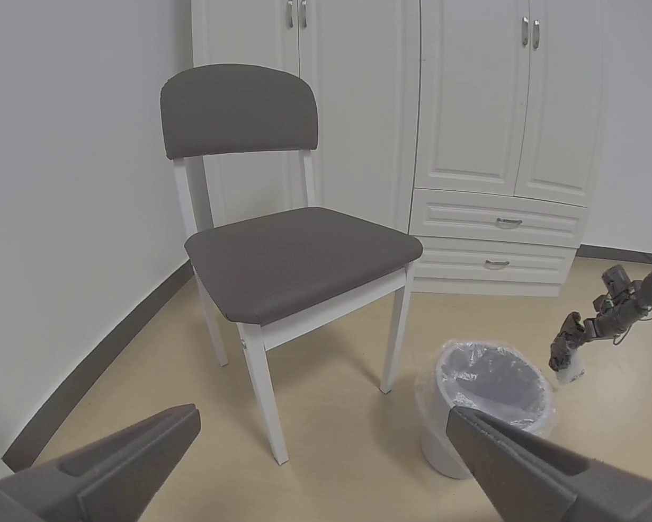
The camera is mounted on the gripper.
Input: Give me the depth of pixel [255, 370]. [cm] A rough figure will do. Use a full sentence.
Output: The camera is separated from pixel [255, 370] by 38 cm.
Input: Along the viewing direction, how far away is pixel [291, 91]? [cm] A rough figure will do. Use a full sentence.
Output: The estimated depth of pixel [291, 91] from the camera is 62 cm.
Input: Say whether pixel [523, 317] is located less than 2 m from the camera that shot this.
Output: Yes.
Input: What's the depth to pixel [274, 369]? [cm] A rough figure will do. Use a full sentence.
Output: Along the camera's viewing axis, pixel [274, 369] is 78 cm out.
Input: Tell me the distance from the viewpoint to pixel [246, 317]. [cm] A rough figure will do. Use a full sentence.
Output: Pixel [246, 317] is at a depth of 32 cm.
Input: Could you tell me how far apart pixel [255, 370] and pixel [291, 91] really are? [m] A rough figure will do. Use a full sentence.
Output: Taking depth into account, pixel [255, 370] and pixel [291, 91] are 0.63 m apart.
